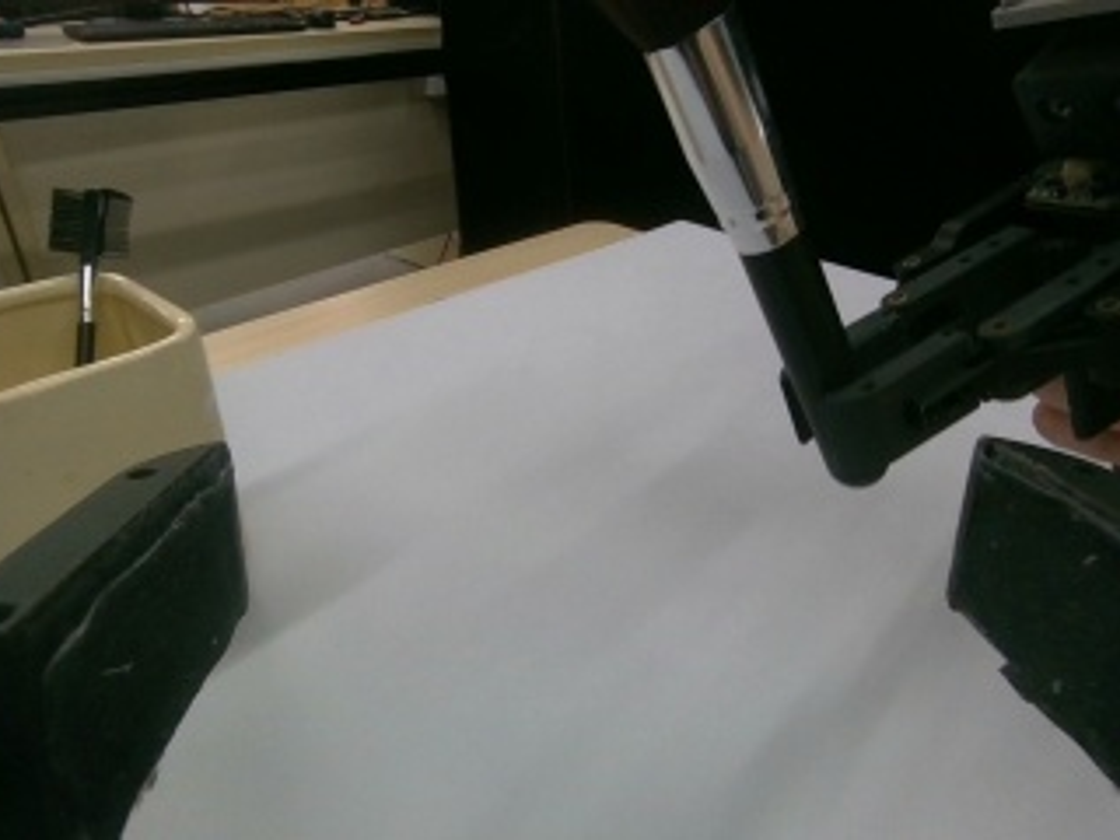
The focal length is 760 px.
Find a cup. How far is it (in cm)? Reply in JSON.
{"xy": [19, 428], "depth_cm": 19.9}
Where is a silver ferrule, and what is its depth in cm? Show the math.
Location: (705, 71)
Opposite edges: (687, 157), (768, 124)
Span in the image = √((768 - 687)² + (157 - 124)²) = 87 px
True span ≈ 1.7 cm
Depth = focal length × true span / span in the image = 760 × 1.7 / 87 = 14.9 cm
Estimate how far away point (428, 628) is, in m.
0.272
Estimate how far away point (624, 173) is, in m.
1.402
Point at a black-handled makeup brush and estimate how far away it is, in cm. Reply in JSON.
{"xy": [92, 211], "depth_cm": 25.9}
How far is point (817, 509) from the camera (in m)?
0.335
